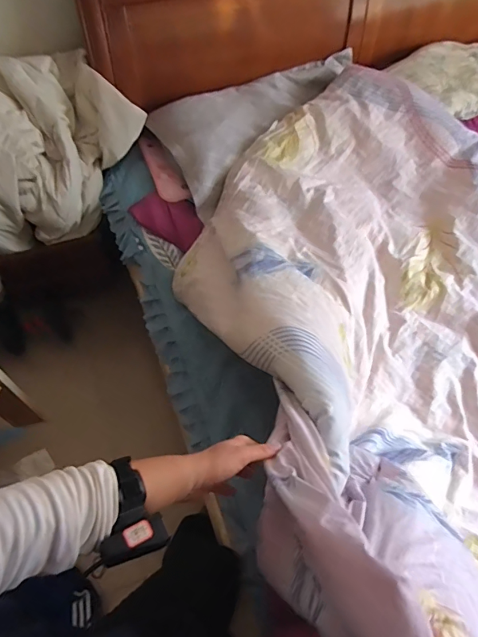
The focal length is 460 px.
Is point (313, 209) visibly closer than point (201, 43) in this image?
Yes

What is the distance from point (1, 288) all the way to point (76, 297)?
0.252 metres

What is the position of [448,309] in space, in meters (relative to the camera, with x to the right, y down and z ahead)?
(0.538, -0.020, 1.217)

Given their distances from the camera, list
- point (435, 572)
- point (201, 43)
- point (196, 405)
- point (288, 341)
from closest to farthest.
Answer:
point (435, 572) → point (288, 341) → point (196, 405) → point (201, 43)

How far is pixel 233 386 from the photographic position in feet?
3.559

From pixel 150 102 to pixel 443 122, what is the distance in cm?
86.9

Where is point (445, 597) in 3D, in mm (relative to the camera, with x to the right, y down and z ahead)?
(222, 301, 487)

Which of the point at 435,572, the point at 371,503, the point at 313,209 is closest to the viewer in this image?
the point at 435,572

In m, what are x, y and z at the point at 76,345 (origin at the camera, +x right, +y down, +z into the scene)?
(-0.624, 0.105, 1.724)

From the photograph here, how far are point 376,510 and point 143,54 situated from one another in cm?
133.9

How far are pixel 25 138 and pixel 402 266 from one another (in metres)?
1.043

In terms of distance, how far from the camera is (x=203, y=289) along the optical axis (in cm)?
110.6

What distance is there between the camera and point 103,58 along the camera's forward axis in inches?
52.22

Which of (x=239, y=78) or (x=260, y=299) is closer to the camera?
(x=260, y=299)

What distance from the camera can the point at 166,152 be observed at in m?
1.384

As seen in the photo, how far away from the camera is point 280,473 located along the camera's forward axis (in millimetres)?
545

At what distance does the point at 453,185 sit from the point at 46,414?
1602 millimetres

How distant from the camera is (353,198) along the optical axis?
134.0 cm

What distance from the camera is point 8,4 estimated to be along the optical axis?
1289 mm

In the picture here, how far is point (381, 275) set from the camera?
122.8 centimetres

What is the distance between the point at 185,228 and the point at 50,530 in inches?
39.52

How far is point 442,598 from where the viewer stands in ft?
1.580

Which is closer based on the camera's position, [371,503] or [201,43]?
[371,503]
